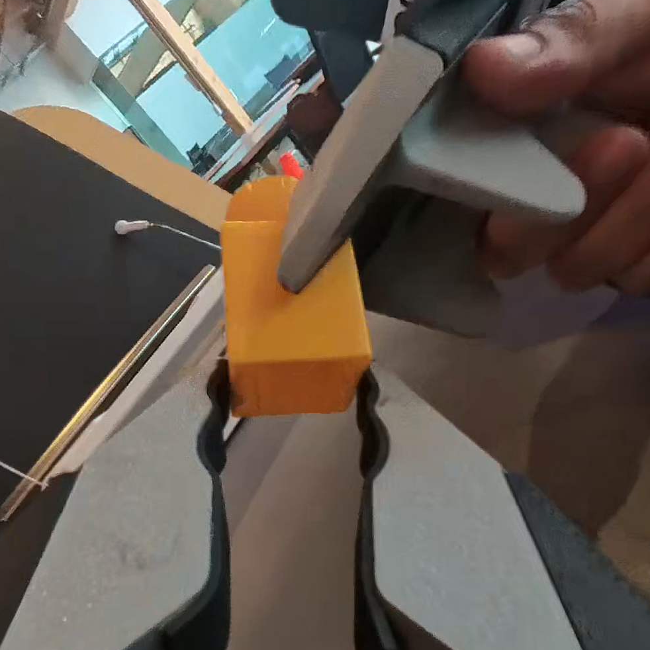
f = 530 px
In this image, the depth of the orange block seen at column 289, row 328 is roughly 11.9 cm.
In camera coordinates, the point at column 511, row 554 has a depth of 7.5 cm.
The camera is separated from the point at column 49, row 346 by 32.7 cm.
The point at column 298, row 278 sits 12.0 cm from the camera.
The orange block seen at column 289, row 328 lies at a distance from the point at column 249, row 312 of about 1.0 cm.
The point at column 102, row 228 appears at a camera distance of 39.3 cm.
